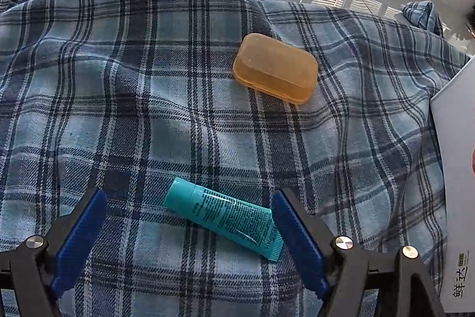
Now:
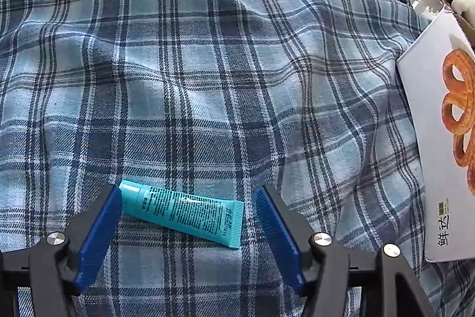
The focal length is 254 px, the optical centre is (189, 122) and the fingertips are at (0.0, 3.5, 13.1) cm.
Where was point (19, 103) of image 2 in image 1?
[32, 128]
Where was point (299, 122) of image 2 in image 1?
[332, 173]
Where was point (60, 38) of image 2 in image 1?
[80, 60]
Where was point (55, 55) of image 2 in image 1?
[74, 79]
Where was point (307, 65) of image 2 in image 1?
[344, 108]
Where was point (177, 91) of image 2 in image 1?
[206, 131]
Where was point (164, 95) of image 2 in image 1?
[191, 135]
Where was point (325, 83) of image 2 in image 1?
[360, 127]
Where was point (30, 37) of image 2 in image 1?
[48, 55]
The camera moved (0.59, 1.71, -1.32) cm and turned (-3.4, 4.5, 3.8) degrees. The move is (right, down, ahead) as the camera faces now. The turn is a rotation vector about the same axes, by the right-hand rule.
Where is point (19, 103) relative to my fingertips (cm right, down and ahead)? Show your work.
In image 1: (32, 128)
Lens distortion: too large to triangulate
Depth by eye ≈ 15.4 cm
Right of the camera ≈ -12.3 cm
Down from the camera ≈ -1.4 cm
From the fingertips = (right, down, depth) − fingertips = (-12.3, -1.4, 15.4) − (0.0, 3.5, 13.1) = (-12.3, -4.9, 2.3) cm
Between the fingers? no
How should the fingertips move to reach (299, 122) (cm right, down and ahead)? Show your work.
In image 1: (332, 173)
Lens distortion: too large to triangulate
Depth by eye ≈ 15.9 cm
Right of the camera ≈ 7.4 cm
Down from the camera ≈ 0.0 cm
From the fingertips = (right, down, depth) − fingertips = (7.4, 0.0, 15.9) − (0.0, 3.5, 13.1) = (7.4, -3.5, 2.8) cm
Between the fingers? no
